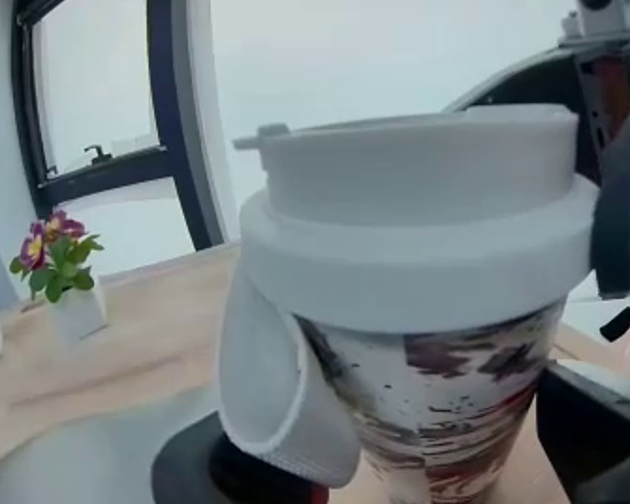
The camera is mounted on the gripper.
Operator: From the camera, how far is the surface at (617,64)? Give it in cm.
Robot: It's 5.6 cm away.
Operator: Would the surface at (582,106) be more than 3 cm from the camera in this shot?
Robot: yep
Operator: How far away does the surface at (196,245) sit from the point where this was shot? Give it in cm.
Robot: 103.5 cm from the camera.
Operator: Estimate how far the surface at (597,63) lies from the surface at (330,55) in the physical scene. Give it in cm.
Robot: Just about 87.9 cm.
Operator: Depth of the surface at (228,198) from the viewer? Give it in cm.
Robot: Depth: 105.4 cm.
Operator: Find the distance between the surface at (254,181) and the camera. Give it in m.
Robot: 1.013 m, roughly.
